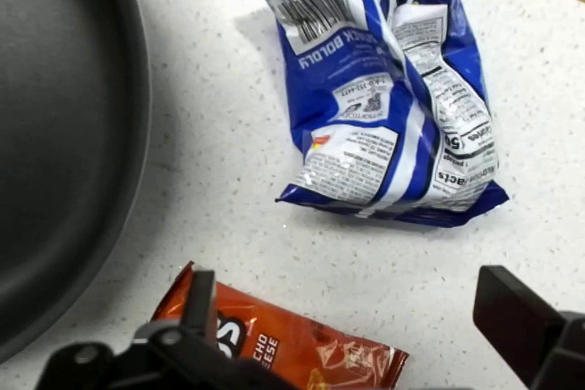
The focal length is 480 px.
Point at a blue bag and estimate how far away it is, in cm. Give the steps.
Pixel: (390, 119)
Edges: (289, 117), (489, 106)
Apparent size = sqrt((489 - 289)**2 + (117 - 106)**2) = 200 px
Actual size ~ 10.0 cm
Distance from the camera = focal length * actual size / apparent size = 480 * 10.0 / 200 = 24.0 cm
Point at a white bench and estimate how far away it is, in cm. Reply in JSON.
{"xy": [217, 166], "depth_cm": 27.0}
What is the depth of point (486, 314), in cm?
15.2
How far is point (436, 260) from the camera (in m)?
0.295
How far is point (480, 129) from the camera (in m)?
0.232
